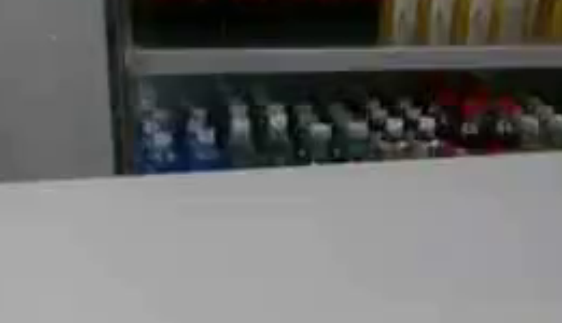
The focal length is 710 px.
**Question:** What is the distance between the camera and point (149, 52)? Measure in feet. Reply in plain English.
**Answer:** Point (149, 52) sits about 4.0 feet away.

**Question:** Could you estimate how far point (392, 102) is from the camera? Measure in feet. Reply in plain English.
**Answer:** Close to 4.9 feet.

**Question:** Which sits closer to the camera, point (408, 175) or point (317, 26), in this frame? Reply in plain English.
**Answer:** Point (408, 175), I think.

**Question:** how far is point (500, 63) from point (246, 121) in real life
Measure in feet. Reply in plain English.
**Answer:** Close to 1.6 feet.

